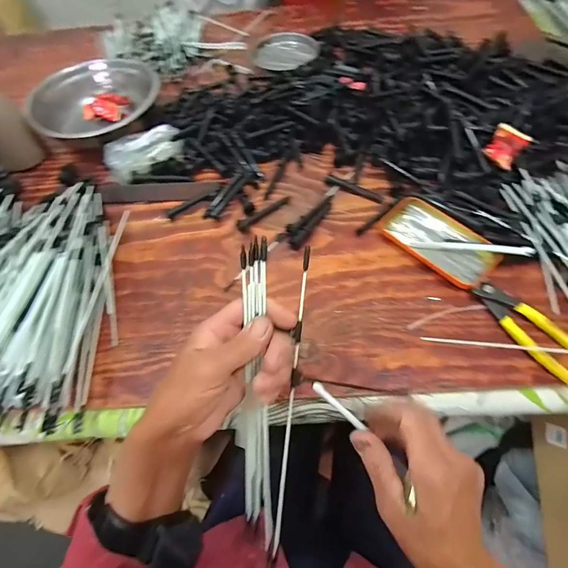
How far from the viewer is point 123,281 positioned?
0.49m

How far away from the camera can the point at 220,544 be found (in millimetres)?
473

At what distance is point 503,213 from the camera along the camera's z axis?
0.47 meters

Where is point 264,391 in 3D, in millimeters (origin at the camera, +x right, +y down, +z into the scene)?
(-14, 81, 264)

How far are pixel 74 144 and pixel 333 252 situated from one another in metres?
0.52

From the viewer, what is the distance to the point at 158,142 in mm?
594

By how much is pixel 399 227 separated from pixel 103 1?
5.650ft

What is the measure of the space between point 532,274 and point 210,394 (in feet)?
1.38

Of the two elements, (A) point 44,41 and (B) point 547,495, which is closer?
(B) point 547,495

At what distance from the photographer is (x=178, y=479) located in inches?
11.81

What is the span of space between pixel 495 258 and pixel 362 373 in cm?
22.5

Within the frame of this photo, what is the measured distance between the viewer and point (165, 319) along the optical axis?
466 mm

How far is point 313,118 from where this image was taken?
593 millimetres

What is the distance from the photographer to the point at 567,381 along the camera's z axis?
37.5 centimetres

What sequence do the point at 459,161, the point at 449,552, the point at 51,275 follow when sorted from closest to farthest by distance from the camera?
the point at 449,552 < the point at 51,275 < the point at 459,161

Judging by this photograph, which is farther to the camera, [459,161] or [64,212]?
[459,161]

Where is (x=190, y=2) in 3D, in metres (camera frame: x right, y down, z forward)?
(-0.340, -1.030, 1.292)

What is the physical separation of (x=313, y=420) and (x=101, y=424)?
256 millimetres

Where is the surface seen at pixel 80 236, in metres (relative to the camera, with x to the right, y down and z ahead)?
(-0.268, -0.063, 0.467)

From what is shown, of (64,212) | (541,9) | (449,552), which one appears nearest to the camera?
(449,552)

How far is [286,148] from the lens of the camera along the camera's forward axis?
0.58m

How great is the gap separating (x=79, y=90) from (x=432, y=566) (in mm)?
864

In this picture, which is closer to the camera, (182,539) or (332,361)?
(182,539)
